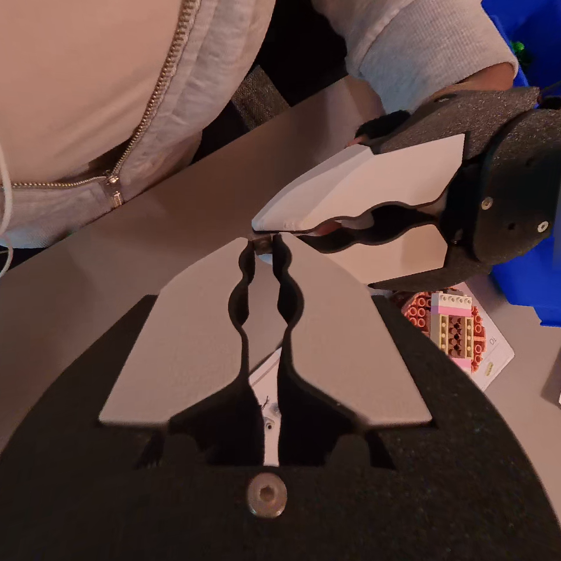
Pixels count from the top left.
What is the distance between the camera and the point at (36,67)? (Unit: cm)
11.0
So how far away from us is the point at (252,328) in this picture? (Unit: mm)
279
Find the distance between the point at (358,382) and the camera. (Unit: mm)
72
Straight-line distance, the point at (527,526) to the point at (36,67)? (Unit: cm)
17.6
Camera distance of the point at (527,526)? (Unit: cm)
5.3
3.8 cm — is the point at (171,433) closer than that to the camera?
no
